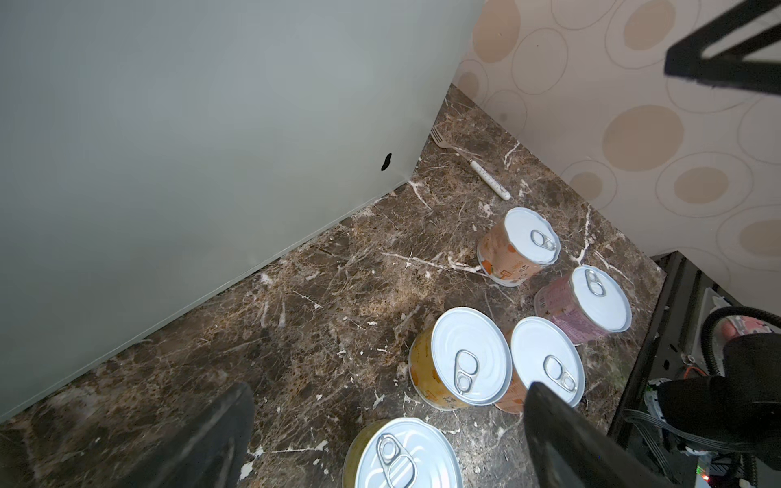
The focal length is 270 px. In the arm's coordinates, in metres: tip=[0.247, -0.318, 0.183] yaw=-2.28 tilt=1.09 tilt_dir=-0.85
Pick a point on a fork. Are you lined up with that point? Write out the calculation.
Fork: at (437, 138)
Spot straight below the gripper: (333, 427)
Error right in the image ≈ 0.139 m
Error up in the image ≈ 0.396 m
Image right, in the arm's axes = (cos(yaw), sin(yaw)) = (cos(-2.28), sin(-2.28)) = (-0.651, -0.759)
Image up, in the arm's axes = (-sin(yaw), cos(yaw)) = (0.759, -0.651)
Move = error right · image right + error up · image up = 0.139 · (-0.651, -0.759) + 0.396 · (0.759, -0.651) = (0.210, -0.363) m
Target = tip + move = (0.247, -0.318) + (0.210, -0.363) = (0.457, -0.681) m
Length of the move = √(0.210² + (-0.363)²) = 0.419 m
Lined up (within 0.02 m)? 0.419 ≥ 0.02, so no
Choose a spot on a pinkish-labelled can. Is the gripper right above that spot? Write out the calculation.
Pinkish-labelled can: at (584, 302)
Spot straight below the gripper: (333, 427)
Error right in the image ≈ 0.254 m
Error up in the image ≈ 0.105 m
Image right, in the arm's axes = (cos(yaw), sin(yaw)) = (cos(-2.28), sin(-2.28)) = (-0.651, -0.759)
Image up, in the arm's axes = (-sin(yaw), cos(yaw)) = (0.759, -0.651)
Move = error right · image right + error up · image up = 0.254 · (-0.651, -0.759) + 0.105 · (0.759, -0.651) = (-0.086, -0.261) m
Target = tip + move = (0.247, -0.318) + (-0.086, -0.261) = (0.161, -0.579) m
Length of the move = √((-0.086)² + (-0.261)²) = 0.275 m
Lined up (within 0.02 m)? 0.275 ≥ 0.02, so no
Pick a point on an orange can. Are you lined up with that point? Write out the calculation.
Orange can: at (519, 246)
Spot straight below the gripper: (333, 427)
Error right in the image ≈ 0.187 m
Error up in the image ≈ 0.159 m
Image right, in the arm's axes = (cos(yaw), sin(yaw)) = (cos(-2.28), sin(-2.28)) = (-0.651, -0.759)
Image up, in the arm's axes = (-sin(yaw), cos(yaw)) = (0.759, -0.651)
Move = error right · image right + error up · image up = 0.187 · (-0.651, -0.759) + 0.159 · (0.759, -0.651) = (-0.001, -0.245) m
Target = tip + move = (0.247, -0.318) + (-0.001, -0.245) = (0.246, -0.563) m
Length of the move = √((-0.001)² + (-0.245)²) = 0.245 m
Lined up (within 0.02 m)? 0.245 ≥ 0.02, so no
